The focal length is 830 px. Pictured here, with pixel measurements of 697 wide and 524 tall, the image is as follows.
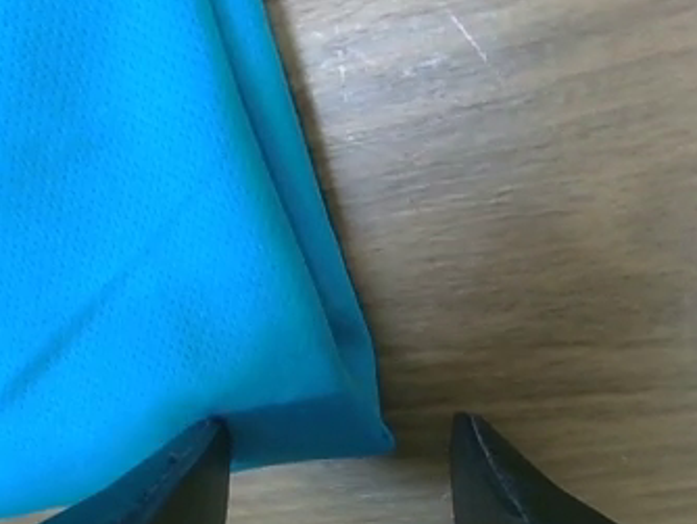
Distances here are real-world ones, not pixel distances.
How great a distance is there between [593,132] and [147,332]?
0.274 feet

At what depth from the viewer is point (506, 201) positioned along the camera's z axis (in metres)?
0.136

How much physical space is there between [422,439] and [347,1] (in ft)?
0.254

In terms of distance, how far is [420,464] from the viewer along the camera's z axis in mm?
152

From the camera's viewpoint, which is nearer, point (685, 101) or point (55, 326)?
point (685, 101)

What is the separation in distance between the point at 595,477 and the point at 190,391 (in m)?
0.073

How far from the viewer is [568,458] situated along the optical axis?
14.2 cm

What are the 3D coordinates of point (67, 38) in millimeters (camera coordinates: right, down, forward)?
(-48, -38, 144)

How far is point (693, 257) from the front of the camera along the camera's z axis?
5.03 inches

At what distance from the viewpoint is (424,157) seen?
0.456 feet

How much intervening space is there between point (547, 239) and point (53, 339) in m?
0.093

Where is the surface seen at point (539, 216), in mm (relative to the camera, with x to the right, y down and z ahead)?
(31, -7, 135)

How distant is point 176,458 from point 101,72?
0.221ft

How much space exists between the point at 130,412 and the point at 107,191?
4.1 cm

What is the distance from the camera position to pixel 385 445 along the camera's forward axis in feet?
0.490

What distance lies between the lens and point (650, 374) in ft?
0.439

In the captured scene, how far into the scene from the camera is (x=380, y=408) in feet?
0.499

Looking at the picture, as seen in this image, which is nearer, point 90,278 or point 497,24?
point 497,24

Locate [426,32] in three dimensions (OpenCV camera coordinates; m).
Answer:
(0.013, -0.036, 0.134)

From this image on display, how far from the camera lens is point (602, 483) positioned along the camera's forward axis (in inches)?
5.54

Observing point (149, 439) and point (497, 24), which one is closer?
point (497, 24)
